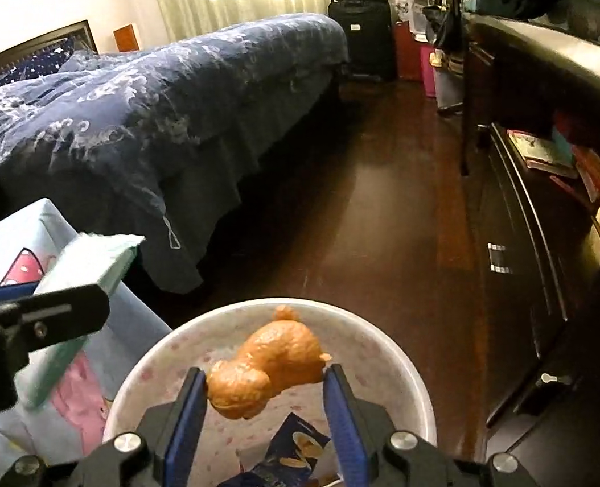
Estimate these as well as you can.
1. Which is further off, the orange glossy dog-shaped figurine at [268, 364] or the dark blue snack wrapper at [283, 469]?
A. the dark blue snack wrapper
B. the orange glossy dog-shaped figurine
A.
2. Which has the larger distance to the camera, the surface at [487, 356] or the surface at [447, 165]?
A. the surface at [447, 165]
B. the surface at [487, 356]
A.
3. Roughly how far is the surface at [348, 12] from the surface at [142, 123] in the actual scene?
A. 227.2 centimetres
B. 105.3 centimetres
A.
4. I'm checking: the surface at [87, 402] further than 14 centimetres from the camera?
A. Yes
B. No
A.
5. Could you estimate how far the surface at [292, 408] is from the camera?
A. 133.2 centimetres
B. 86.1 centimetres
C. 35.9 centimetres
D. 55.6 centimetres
C.
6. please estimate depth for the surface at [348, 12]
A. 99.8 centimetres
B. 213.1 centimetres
B.
